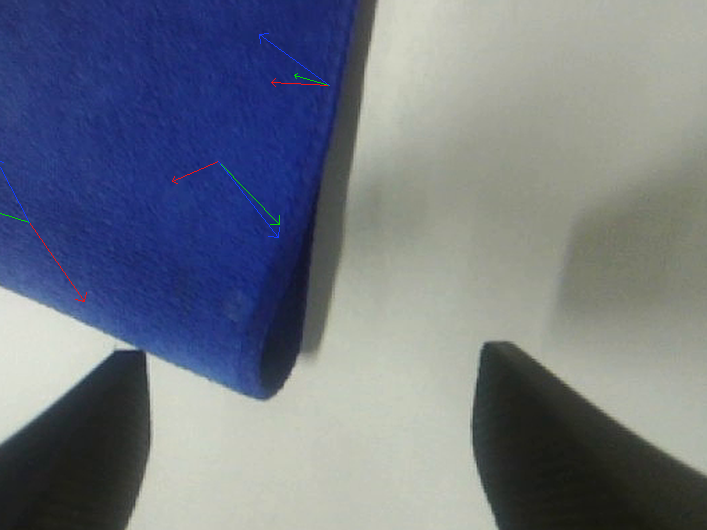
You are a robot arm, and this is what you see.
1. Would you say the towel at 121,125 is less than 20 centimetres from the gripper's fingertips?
yes
